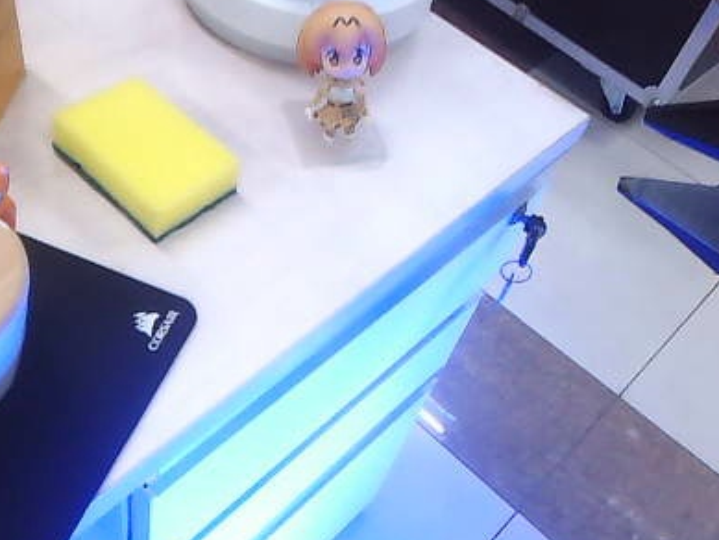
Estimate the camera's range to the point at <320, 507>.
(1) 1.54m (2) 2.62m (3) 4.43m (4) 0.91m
4

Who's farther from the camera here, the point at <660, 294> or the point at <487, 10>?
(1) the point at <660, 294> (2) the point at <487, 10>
2

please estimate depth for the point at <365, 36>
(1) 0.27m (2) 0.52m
2

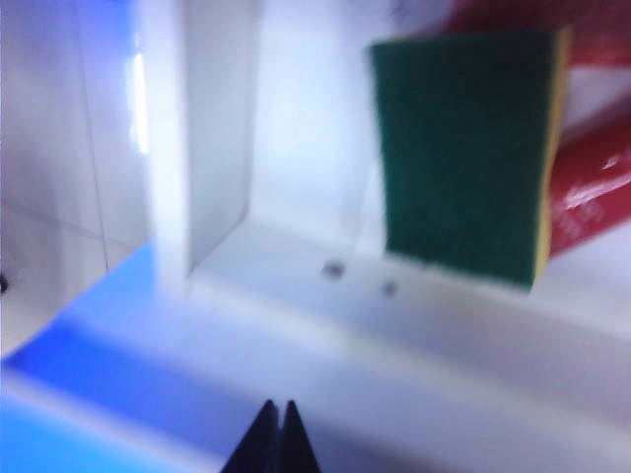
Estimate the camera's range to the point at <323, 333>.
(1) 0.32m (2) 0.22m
2

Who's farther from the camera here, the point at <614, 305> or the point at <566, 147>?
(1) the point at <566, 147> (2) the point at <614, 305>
2

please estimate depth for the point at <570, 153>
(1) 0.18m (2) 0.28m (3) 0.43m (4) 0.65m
1

